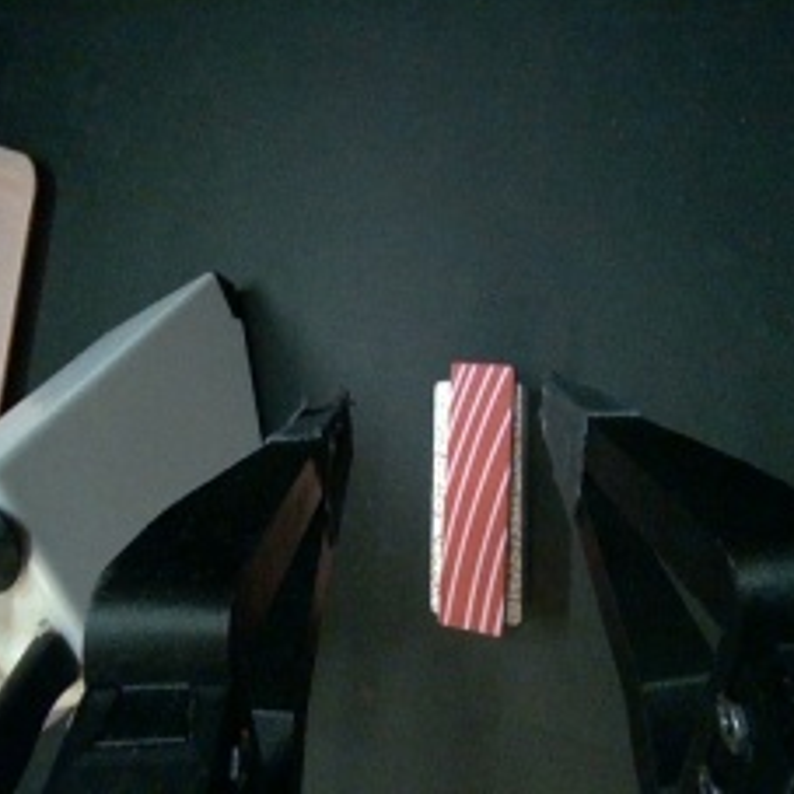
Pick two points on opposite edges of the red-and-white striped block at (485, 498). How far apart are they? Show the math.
Real size ≈ 2.0 cm
Endpoints: (450, 497), (509, 500)
Apparent size = √((509 - 450)² + (500 - 497)²) = 59 px
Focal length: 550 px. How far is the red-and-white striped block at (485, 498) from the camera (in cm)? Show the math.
Depth = focal length · real size / apparent size = 550 · 2.0 / 59 = 18.6 cm
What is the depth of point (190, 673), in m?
0.07
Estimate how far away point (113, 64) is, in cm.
31.6
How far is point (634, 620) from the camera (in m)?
0.11
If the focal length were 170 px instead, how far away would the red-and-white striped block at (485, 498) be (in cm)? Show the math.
Depth = focal length · real size / apparent size = 170 · 2.0 / 59 = 5.8 cm
